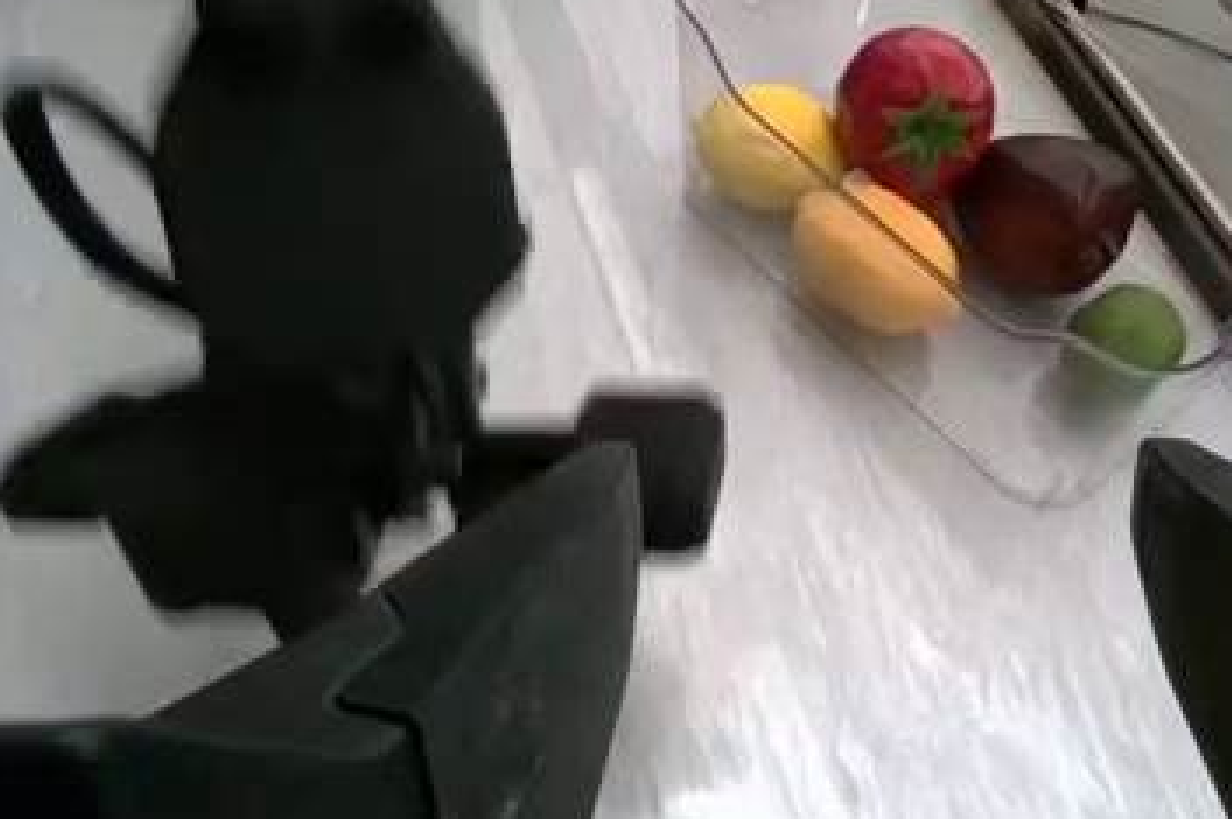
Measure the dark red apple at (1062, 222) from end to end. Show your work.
Physical span ≈ 7.2 cm
Edge pixels: (988, 148), (1107, 267)
Span in pixels = √((1107 - 988)² + (267 - 148)²) = 168 px
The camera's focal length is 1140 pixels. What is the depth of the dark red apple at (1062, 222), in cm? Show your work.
Distance = focal length × physical span / span in pixels = 1140 × 7.2 / 168 = 48.9 cm
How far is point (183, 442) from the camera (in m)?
0.235
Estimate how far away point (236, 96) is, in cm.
19.2
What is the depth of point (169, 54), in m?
0.537
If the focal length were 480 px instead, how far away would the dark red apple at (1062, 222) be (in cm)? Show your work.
Distance = focal length × physical span / span in pixels = 480 × 7.2 / 168 = 20.6 cm
